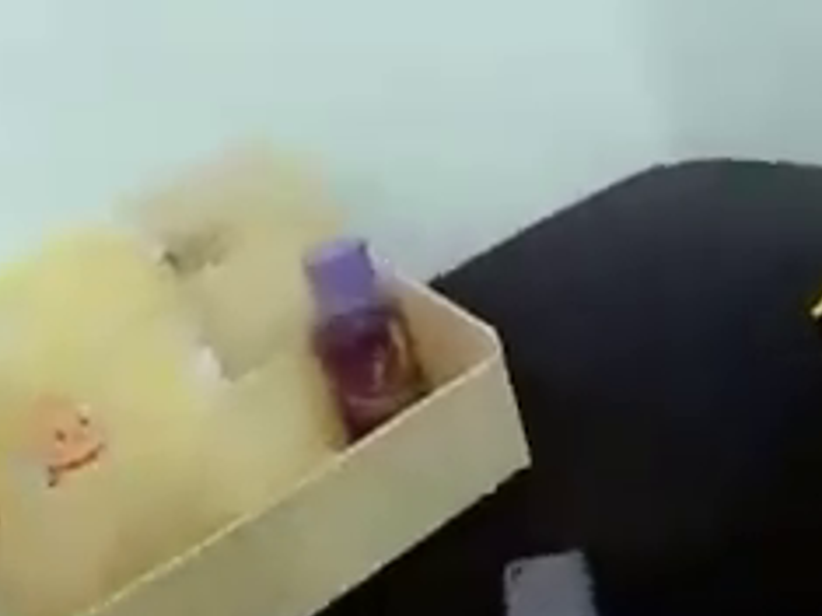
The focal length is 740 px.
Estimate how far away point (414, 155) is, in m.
0.486
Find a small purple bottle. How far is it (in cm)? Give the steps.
Pixel: (362, 337)
Edge pixels: (315, 351), (400, 318)
Size in pixels = sqrt((400 - 315)**2 + (351 - 318)**2) = 91 px
Real size ~ 3.5 cm
Distance from the camera = focal length * real size / size in pixels = 740 * 3.5 / 91 = 28.5 cm
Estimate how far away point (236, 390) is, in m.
0.297
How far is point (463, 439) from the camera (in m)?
0.281
